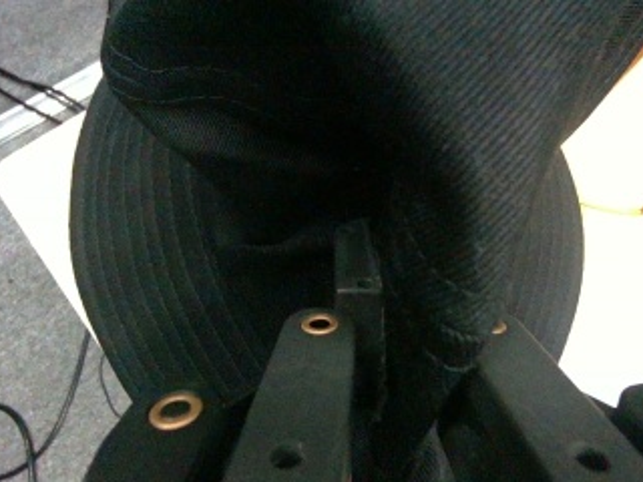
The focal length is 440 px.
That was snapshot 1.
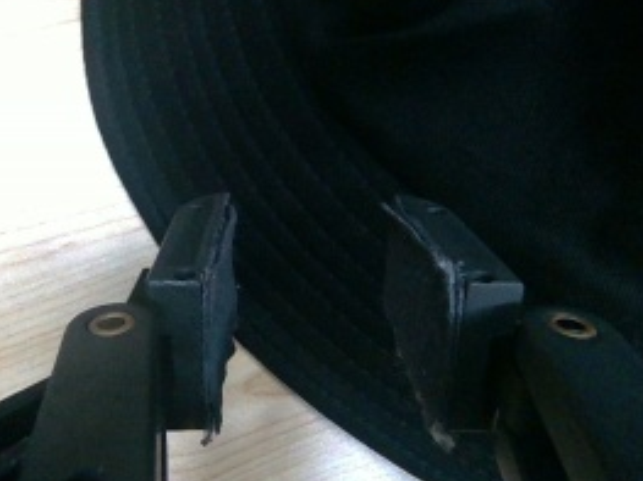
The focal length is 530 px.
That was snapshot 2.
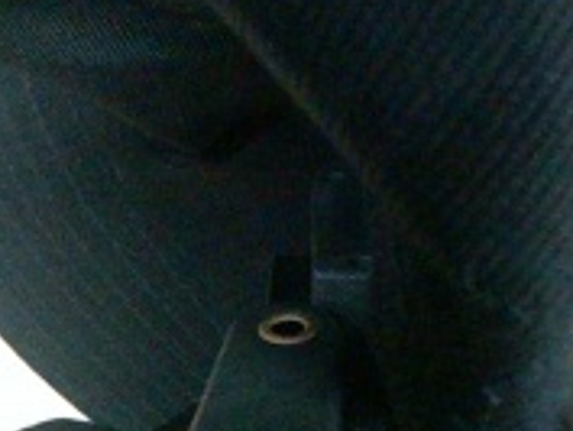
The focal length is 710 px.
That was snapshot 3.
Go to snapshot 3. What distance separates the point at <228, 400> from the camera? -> approx. 69 mm
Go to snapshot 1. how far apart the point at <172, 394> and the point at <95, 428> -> approx. 1122 mm
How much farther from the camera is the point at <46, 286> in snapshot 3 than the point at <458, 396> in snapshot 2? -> 96 mm
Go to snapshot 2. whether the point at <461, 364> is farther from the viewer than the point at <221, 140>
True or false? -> false
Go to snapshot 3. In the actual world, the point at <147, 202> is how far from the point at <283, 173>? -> approx. 34 mm
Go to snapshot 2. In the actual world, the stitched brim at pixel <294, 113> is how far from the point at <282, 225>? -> approx. 32 mm
